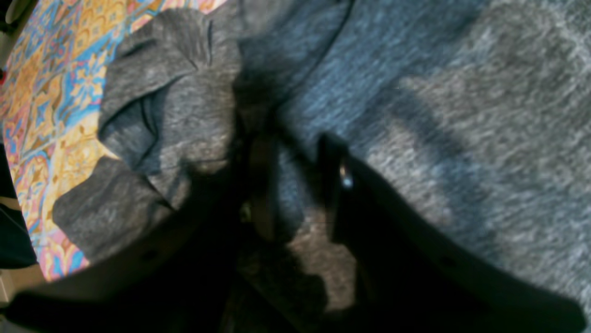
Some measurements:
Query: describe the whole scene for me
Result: A crumpled dark grey heathered fabric, possibly a garment, fills most of the view. Under it at the upper left is a colorful patterned surface in orange, yellow, blue and white. Dark, blurry gripper fingers reach in from the bottom edge.
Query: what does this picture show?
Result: A close-up of a dark gripper over rumpled grey fabric lying on a brightly patterned surface.
Query: What distance is there between the spot at column 289, row 202 and the point at column 60, row 69?
Result: about 335 mm
Query: Could you check if the spot at column 274, row 302 is closer to the camera than 66 mm?
Result: no
Query: I need the depth offset of the point at column 60, row 69 relative to the t-shirt at column 461, row 115, please.
Result: about 185 mm
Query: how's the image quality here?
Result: The fabric is mostly clear, but the gripper at the bottom is dark and out of focus.
